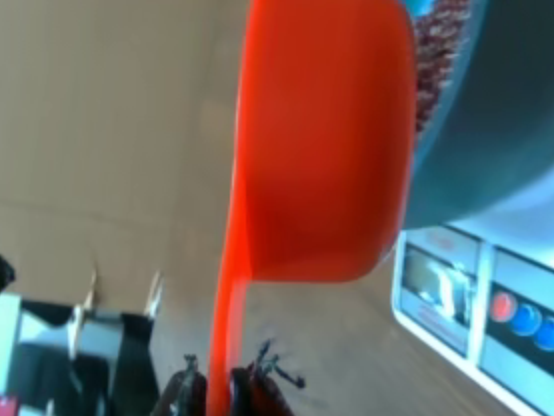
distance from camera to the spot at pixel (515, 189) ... 235 mm
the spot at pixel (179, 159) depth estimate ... 1058 mm
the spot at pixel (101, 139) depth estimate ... 1018 mm
